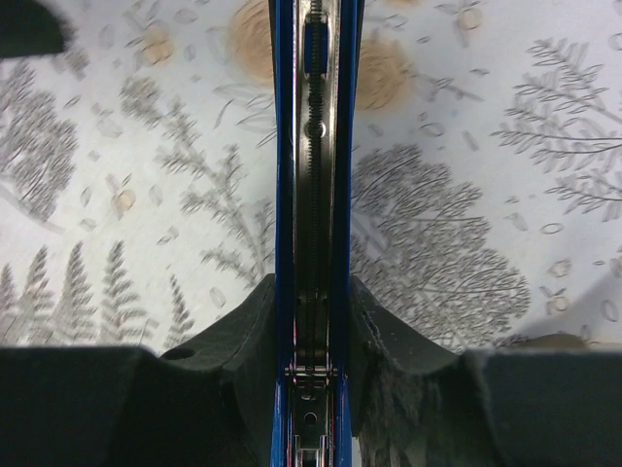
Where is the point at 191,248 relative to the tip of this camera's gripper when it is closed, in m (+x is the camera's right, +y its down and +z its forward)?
(-0.052, -0.014, 0.013)

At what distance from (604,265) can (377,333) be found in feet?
0.37

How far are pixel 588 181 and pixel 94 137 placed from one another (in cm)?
20.3

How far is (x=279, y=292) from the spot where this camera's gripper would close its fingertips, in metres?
0.03

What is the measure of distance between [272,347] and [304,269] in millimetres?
25

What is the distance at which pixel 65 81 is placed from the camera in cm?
16.5

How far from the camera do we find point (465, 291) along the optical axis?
0.494 feet

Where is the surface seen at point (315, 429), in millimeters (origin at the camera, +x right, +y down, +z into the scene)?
(0, 63, 124)

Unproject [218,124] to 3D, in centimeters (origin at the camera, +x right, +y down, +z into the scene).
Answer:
(-4.0, -4.8, 15.9)

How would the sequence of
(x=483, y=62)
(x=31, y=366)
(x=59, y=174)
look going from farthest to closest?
(x=59, y=174) > (x=483, y=62) > (x=31, y=366)

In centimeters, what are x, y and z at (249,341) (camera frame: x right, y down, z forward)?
(-1.4, 2.3, 8.3)

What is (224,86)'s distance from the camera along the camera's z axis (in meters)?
0.16

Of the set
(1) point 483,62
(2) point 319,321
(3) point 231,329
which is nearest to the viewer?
(3) point 231,329

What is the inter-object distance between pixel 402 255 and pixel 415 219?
15 mm

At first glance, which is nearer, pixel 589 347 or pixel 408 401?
pixel 408 401

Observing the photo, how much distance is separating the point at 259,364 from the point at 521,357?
2.40 inches

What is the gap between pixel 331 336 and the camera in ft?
0.40

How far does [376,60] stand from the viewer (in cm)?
15.0

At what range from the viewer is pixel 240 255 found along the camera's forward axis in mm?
160

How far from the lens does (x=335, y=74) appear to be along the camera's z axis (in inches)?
4.16

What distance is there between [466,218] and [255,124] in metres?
0.09

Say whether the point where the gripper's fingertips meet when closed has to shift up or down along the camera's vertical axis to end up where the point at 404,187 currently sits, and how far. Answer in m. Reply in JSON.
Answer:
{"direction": "up", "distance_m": 0.039}

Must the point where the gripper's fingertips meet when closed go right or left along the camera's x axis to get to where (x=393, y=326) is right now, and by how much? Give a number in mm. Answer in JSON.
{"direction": "right", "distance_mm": 20}

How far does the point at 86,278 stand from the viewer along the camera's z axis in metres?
0.17

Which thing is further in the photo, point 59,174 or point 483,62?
point 59,174

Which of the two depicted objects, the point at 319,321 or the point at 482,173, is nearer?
the point at 319,321

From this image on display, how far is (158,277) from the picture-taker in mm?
165
